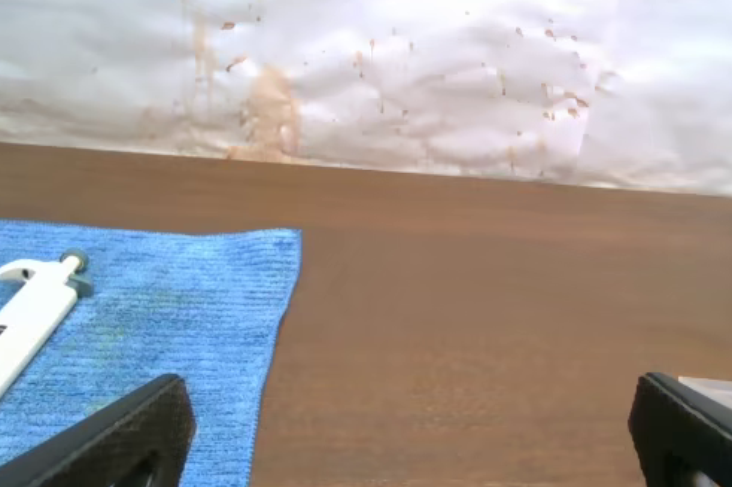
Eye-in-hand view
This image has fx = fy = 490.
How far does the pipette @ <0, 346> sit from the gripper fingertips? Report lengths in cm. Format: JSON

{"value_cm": 30.8}

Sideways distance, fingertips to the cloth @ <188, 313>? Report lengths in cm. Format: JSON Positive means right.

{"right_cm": -16.5}

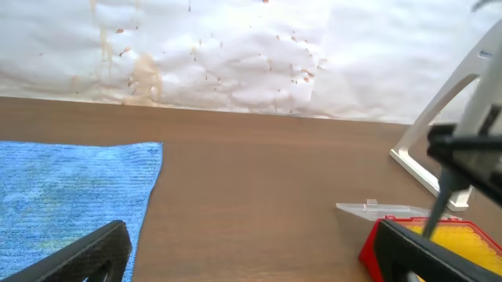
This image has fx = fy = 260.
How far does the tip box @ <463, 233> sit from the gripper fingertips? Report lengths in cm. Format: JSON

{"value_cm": 30.1}

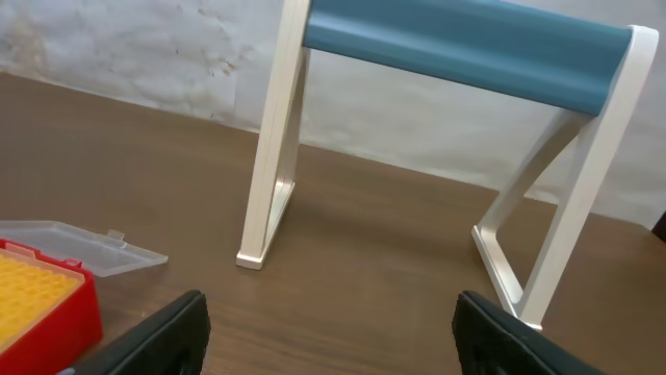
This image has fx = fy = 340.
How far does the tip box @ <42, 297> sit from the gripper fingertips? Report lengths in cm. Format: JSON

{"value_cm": 21.1}

